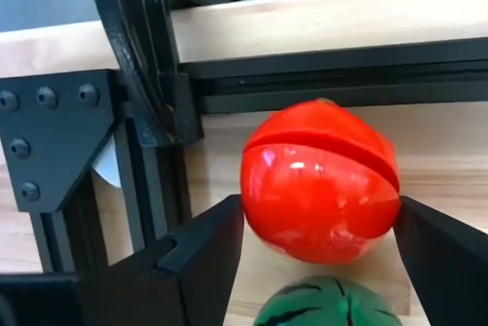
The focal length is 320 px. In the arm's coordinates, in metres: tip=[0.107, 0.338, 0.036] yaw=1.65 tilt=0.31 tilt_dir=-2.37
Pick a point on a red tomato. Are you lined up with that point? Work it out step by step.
Red tomato: at (319, 179)
Spot straight below the gripper: (319, 209)
Offset right in the picture ~ 0.002 m
Offset up in the picture ~ 0.014 m
Picture right, in the arm's axes = (cos(yaw), sin(yaw)) = (cos(1.65), sin(1.65)) = (-0.079, 0.997)
Picture up, in the arm's axes = (-sin(yaw), cos(yaw)) = (-0.997, -0.079)
Move = offset right * picture right + offset up * picture up = 0.002 * (-0.079, 0.997) + 0.014 * (-0.997, -0.079) = (-0.014, 0.001) m
Goal = tip + move = (0.107, 0.338) + (-0.014, 0.001) = (0.093, 0.339) m
Length of the move = sqrt((-0.014)**2 + 0.001**2) = 0.014 m
Lined up (within 0.02 m)? 0.014 < 0.02, so yes
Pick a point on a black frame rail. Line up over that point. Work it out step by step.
Black frame rail: at (366, 68)
Spot straight below the gripper: (319, 209)
Offset right in the picture ~ 0.016 m
Offset up in the picture ~ 0.049 m
Picture right, in the arm's axes = (cos(yaw), sin(yaw)) = (cos(1.65), sin(1.65)) = (-0.079, 0.997)
Picture up, in the arm's axes = (-sin(yaw), cos(yaw)) = (-0.997, -0.079)
Move = offset right * picture right + offset up * picture up = 0.016 * (-0.079, 0.997) + 0.049 * (-0.997, -0.079) = (-0.050, 0.012) m
Goal = tip + move = (0.107, 0.338) + (-0.050, 0.012) = (0.057, 0.350) m
Length of the move = sqrt((-0.050)**2 + 0.012**2) = 0.051 m
Lined up to begin with (within 0.02 m)? 0.051 >= 0.02, so no
